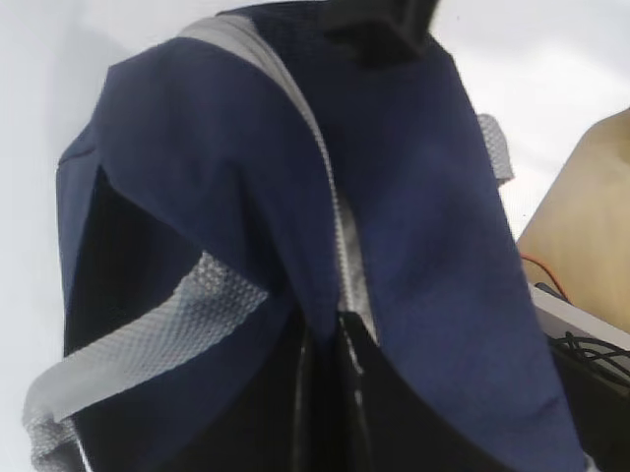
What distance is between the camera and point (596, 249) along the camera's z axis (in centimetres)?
125.6

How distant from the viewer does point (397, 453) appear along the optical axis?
0.06 meters

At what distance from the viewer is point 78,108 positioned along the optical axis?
1.032ft

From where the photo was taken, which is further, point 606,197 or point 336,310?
point 606,197

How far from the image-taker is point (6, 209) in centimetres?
31.3

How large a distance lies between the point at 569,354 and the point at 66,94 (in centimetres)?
71.7

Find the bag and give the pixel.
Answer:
(423,197)

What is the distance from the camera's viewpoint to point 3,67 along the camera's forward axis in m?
0.31

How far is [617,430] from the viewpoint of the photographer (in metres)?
0.58

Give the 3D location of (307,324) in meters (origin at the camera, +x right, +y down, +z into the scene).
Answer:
(-0.002, 0.023, 0.105)

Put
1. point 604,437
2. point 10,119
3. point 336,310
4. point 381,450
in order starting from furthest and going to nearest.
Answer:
1. point 604,437
2. point 10,119
3. point 336,310
4. point 381,450

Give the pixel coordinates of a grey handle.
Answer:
(148,344)

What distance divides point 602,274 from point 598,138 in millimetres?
352

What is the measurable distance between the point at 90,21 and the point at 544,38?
1.075 ft

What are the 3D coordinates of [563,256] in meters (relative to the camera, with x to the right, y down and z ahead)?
(0.630, 0.092, 1.239)

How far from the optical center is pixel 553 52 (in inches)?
14.84

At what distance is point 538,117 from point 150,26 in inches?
11.35

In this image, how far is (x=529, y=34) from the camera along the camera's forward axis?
0.37 meters

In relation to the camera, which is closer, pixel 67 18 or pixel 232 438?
pixel 232 438
